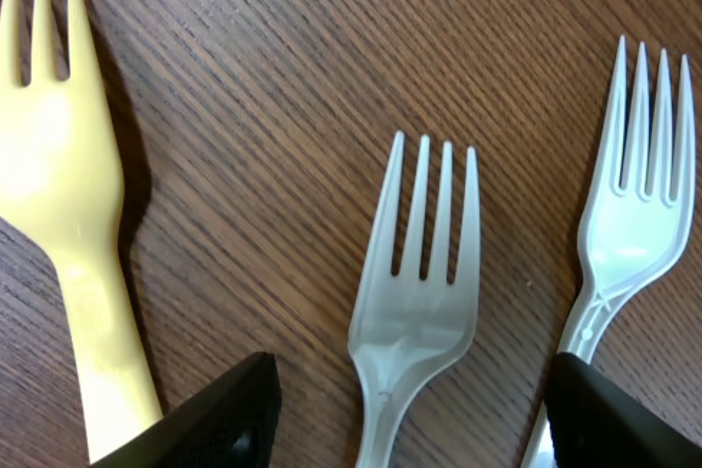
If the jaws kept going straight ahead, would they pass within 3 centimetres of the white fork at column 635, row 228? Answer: no
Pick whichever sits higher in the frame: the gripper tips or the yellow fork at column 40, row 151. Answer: the yellow fork at column 40, row 151
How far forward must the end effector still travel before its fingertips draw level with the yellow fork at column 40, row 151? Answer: 1.2 centimetres
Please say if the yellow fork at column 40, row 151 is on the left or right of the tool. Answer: left
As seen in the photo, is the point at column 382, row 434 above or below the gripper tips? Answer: below
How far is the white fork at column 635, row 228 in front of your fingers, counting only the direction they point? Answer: 2.7 centimetres
